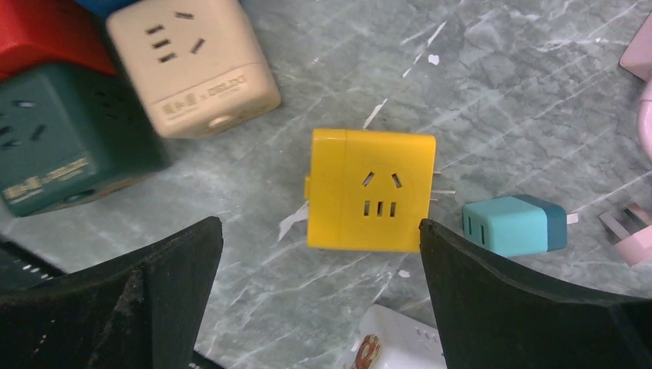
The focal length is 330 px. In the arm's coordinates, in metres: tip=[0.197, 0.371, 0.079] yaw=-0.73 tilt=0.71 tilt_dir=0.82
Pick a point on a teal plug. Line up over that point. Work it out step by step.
Teal plug: at (514, 224)
Going straight down, the gripper lands at: (319, 218)
Offset right in the image ≈ 0.108 m
Offset up in the image ≈ -0.012 m
Image right, in the arm's axes = (cos(yaw), sin(yaw)) = (cos(-0.73), sin(-0.73)) = (0.745, -0.667)
Image up, in the arm's axes = (-sin(yaw), cos(yaw)) = (0.667, 0.745)
Move = offset right × image right + offset up × image up = 0.108 × (0.745, -0.667) + (-0.012) × (0.667, 0.745) = (0.072, -0.081) m
Goal = tip + move = (0.197, 0.371) + (0.072, -0.081) = (0.269, 0.290) m
Length of the move = √(0.072² + (-0.081)²) = 0.108 m
Already lined up (within 0.02 m)? 0.108 ≥ 0.02, so no
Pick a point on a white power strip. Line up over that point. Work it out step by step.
White power strip: at (397, 344)
Going straight down, the gripper lands at: (319, 218)
Offset right in the image ≈ 0.043 m
Offset up in the image ≈ -0.080 m
Image right, in the arm's axes = (cos(yaw), sin(yaw)) = (cos(-0.73), sin(-0.73)) = (0.745, -0.667)
Image up, in the arm's axes = (-sin(yaw), cos(yaw)) = (0.667, 0.745)
Move = offset right × image right + offset up × image up = 0.043 × (0.745, -0.667) + (-0.080) × (0.667, 0.745) = (-0.021, -0.088) m
Goal = tip + move = (0.197, 0.371) + (-0.021, -0.088) = (0.176, 0.283) m
Length of the move = √((-0.021)² + (-0.088)²) = 0.090 m
Already lined up (within 0.02 m)? 0.090 ≥ 0.02, so no
